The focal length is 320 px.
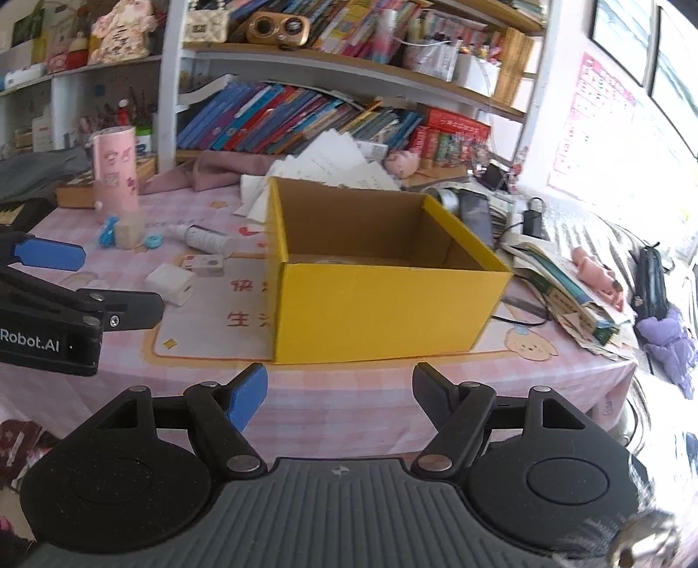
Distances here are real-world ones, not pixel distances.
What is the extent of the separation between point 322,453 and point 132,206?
1.635 feet

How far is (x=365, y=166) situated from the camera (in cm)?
75.3

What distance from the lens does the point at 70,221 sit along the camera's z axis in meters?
0.449

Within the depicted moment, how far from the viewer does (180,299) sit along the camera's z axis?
1.129ft

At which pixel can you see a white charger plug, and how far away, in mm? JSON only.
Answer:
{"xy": [170, 284], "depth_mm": 336}

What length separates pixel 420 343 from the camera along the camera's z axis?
0.338 m

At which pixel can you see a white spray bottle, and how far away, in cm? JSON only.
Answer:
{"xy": [203, 238], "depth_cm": 42.4}

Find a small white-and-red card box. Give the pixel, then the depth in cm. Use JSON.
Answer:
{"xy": [203, 263], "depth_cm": 40.0}

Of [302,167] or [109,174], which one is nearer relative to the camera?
[109,174]

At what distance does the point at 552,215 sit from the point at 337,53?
36.89 inches

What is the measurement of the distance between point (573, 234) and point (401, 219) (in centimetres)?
101.0

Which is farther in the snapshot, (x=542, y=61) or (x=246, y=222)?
(x=542, y=61)

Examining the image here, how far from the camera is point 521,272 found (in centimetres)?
54.7

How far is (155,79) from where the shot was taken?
742 millimetres

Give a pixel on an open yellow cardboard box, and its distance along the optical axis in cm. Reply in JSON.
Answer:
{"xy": [384, 301], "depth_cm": 28.7}

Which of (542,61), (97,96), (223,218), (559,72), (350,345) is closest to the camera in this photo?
(350,345)

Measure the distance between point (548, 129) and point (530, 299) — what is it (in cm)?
99.0

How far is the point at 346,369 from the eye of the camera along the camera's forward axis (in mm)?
322

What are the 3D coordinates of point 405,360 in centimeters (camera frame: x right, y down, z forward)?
(7.4, 7.5, 34.6)

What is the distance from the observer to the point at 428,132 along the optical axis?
818 mm

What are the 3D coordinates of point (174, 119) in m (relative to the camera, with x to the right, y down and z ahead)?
(-0.385, -0.407, 0.625)
